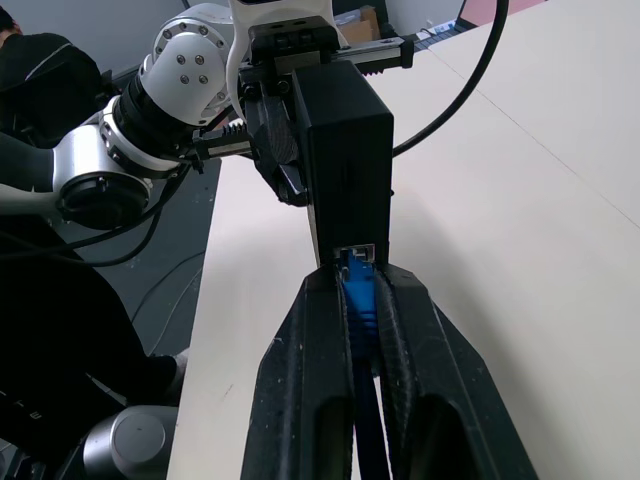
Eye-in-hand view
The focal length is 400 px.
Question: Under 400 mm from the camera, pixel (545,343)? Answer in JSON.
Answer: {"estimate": true}

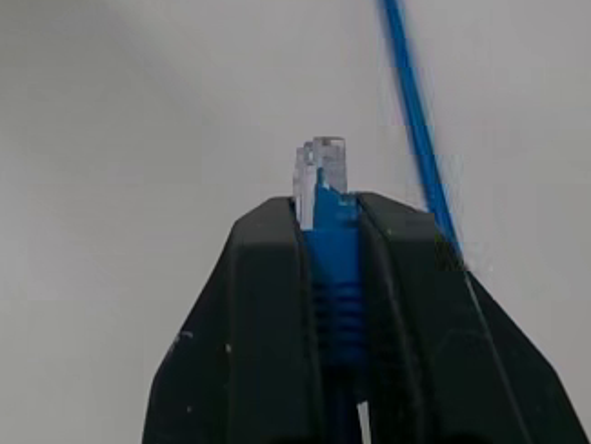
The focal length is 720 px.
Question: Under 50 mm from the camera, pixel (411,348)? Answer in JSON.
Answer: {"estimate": false}

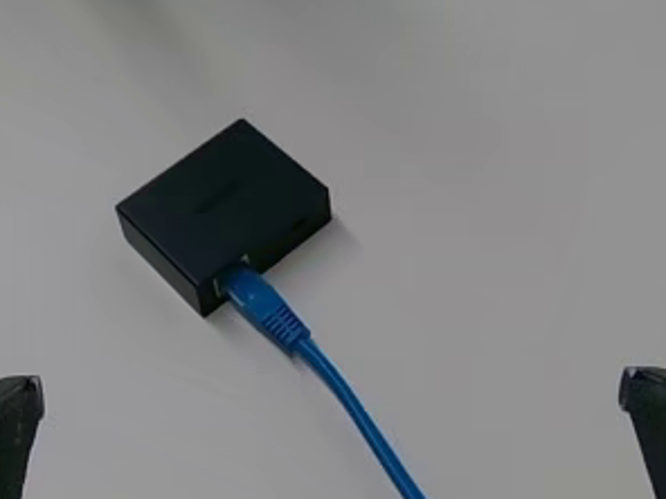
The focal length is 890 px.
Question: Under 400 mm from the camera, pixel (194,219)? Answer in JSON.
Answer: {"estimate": true}

